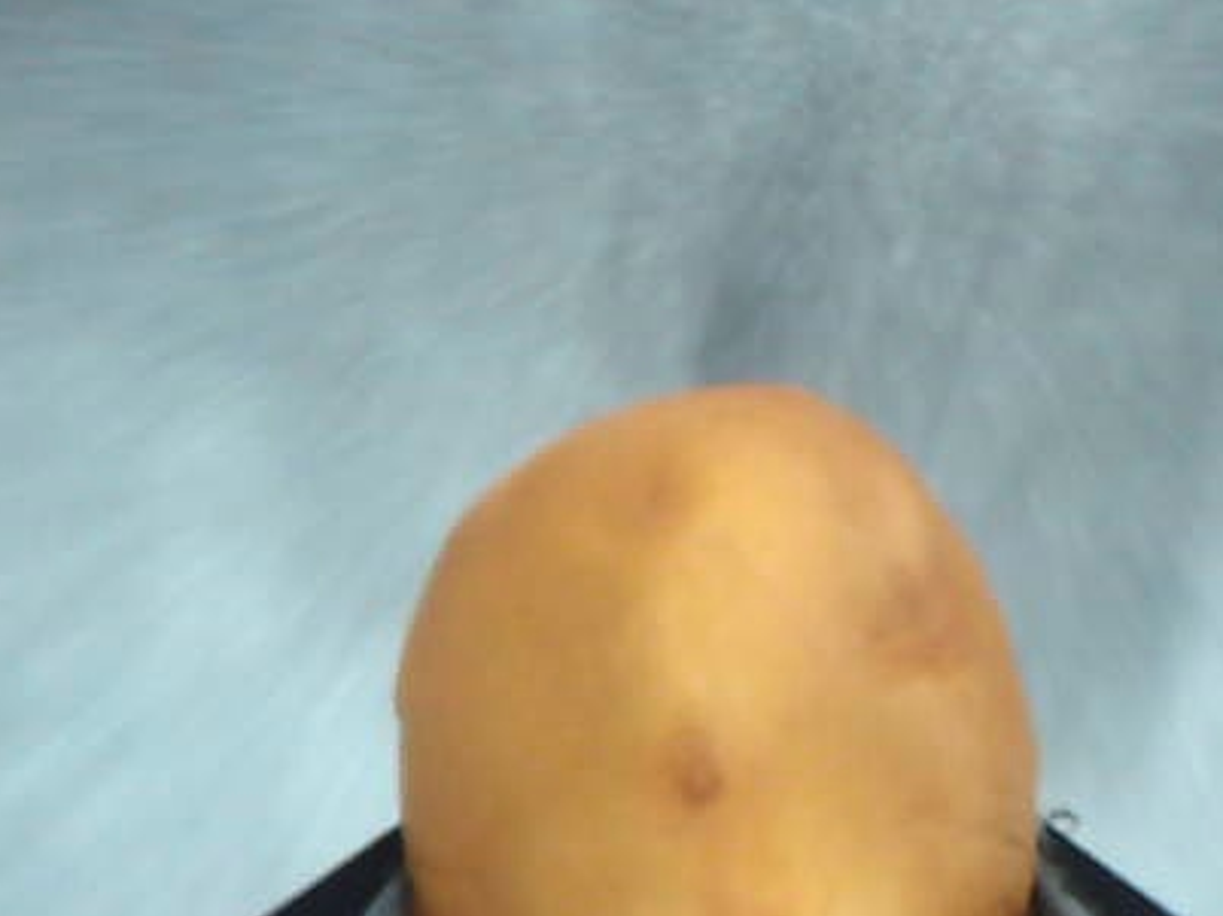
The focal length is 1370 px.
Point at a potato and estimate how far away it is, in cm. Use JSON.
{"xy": [722, 744], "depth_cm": 9.8}
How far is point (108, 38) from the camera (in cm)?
18.6
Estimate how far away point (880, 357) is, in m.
0.19
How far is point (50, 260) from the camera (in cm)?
19.3
